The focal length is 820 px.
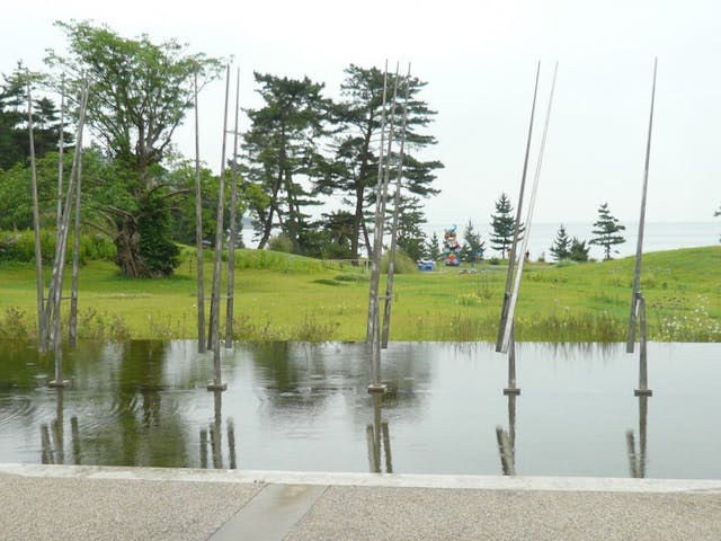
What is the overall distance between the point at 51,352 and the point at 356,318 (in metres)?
6.52

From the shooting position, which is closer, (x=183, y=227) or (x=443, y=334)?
(x=443, y=334)

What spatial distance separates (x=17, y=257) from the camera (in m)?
33.7

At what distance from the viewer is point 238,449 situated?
5.70 m

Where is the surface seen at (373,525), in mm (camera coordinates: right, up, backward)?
(61, -1202, -3861)

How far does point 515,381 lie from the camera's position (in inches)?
305

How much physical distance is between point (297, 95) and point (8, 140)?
1746 cm

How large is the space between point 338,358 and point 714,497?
6.08 meters

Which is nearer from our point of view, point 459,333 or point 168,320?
point 459,333

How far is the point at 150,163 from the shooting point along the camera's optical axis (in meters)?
32.7

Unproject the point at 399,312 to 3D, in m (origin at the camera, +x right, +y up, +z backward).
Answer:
(0.76, -0.82, -15.95)

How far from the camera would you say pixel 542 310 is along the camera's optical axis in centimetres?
1656

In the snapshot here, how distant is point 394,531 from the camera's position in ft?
12.4

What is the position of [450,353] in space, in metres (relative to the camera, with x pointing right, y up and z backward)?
(1.14, -1.06, -10.46)

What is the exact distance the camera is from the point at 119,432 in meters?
6.19

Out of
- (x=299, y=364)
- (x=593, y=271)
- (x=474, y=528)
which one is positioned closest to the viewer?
(x=474, y=528)

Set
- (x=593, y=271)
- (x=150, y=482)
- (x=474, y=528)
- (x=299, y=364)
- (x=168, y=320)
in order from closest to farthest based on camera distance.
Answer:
(x=474, y=528), (x=150, y=482), (x=299, y=364), (x=168, y=320), (x=593, y=271)

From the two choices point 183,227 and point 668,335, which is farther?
point 183,227

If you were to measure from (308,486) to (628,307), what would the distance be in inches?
589

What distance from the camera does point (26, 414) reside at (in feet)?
22.6

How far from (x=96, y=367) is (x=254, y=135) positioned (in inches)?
1545

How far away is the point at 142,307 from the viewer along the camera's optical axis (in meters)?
18.1

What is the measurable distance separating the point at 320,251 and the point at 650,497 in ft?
142
